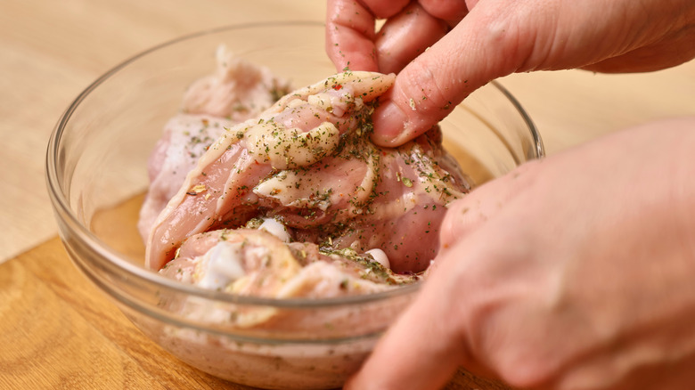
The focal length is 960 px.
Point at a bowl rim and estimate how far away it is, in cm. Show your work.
Position in the image: (174, 284)
Endpoints: (49, 188), (541, 156)
Apparent span = √((541 - 49)² + (188 - 156)²) = 493 px
True span ≈ 20.0 cm
Depth = focal length × true span / apparent span = 960 × 20.0 / 493 = 38.9 cm
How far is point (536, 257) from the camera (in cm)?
33.5
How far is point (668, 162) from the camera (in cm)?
33.3
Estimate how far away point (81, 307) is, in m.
0.483
